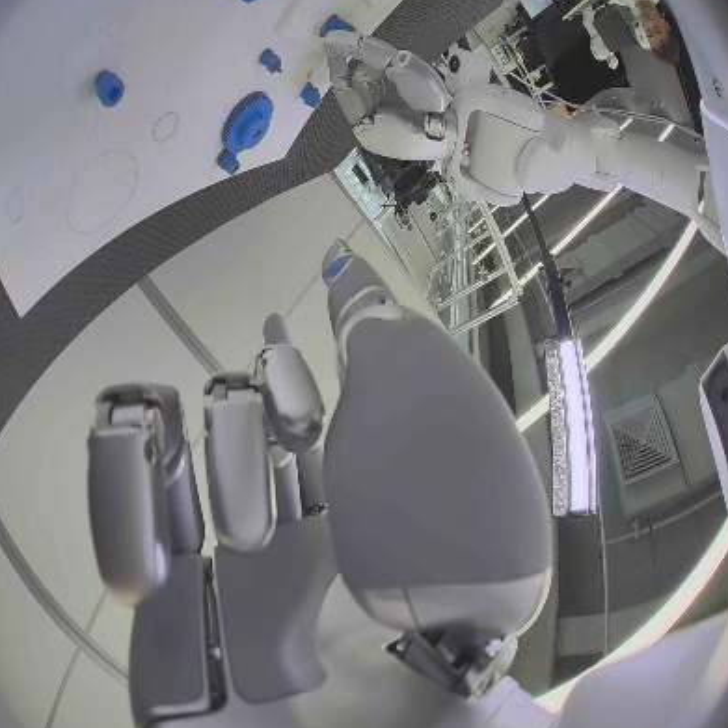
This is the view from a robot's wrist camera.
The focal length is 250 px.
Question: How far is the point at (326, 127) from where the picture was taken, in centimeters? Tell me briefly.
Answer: From where the picture was taken, the point at (326, 127) is about 40.4 centimeters away.

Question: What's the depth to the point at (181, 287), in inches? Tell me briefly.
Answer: The depth of the point at (181, 287) is 32.4 inches.

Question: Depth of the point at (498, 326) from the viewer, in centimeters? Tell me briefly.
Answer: The point at (498, 326) appears at a camera distance of 298.2 centimeters.

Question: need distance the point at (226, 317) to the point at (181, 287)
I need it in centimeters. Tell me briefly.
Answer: The point at (181, 287) lies at a distance from the point at (226, 317) of about 22.5 centimeters.

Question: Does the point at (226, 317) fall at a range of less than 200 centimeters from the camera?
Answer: yep

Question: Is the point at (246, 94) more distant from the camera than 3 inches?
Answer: yep

